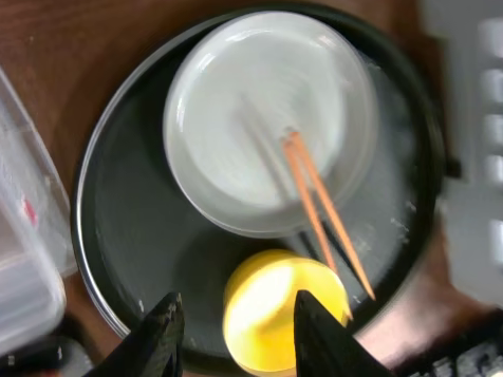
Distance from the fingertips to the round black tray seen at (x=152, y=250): 230 millimeters.
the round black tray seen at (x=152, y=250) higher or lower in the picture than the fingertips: Higher.
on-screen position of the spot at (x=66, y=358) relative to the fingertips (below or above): Below.
